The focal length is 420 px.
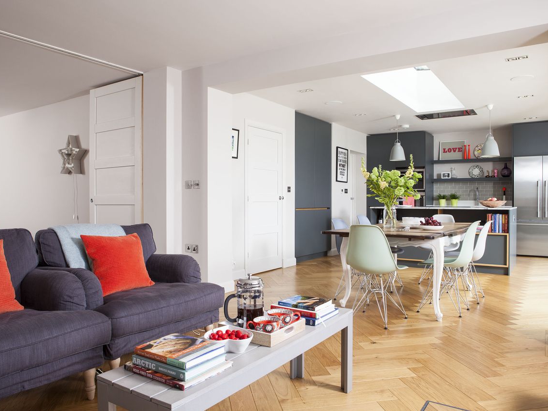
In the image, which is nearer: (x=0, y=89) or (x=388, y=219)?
(x=388, y=219)

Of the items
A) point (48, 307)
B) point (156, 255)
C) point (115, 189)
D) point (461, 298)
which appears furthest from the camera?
point (115, 189)

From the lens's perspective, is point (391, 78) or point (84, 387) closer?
point (84, 387)

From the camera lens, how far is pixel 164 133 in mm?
4838

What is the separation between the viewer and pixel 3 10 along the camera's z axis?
3461 mm

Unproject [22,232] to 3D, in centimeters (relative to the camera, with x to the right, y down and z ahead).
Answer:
(-158, 17, 265)

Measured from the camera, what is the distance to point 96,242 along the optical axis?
2.85 m

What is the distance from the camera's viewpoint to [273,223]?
6.46m

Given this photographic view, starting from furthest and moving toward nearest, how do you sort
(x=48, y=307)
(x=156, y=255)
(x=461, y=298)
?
(x=461, y=298) > (x=156, y=255) > (x=48, y=307)

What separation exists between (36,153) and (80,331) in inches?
210

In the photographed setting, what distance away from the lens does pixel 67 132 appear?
6232 mm

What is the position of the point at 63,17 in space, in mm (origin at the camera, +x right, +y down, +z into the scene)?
(-1781, -1593, 3577)

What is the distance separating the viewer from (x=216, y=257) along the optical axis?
490 centimetres

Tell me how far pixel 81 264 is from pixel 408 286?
378 cm

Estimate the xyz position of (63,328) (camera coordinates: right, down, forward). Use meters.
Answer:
(-1.02, 0.59, 2.03)

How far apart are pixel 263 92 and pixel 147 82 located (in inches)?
60.4

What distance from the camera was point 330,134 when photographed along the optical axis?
313 inches

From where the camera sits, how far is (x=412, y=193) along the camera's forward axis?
169 inches

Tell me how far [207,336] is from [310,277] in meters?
4.15

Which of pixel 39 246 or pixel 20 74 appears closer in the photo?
pixel 39 246

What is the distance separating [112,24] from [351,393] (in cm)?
352

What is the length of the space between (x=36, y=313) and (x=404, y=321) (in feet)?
9.34

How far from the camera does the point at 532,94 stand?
5.95 m
